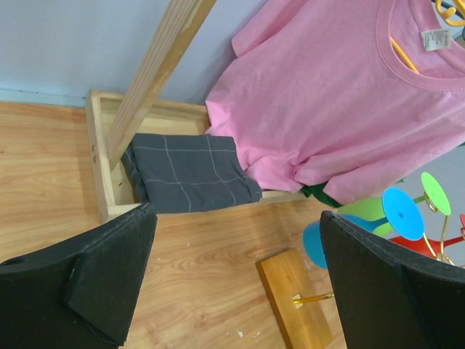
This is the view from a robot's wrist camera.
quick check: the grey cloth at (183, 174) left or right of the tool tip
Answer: left
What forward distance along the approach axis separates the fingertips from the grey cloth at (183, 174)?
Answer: roughly 27.1 centimetres
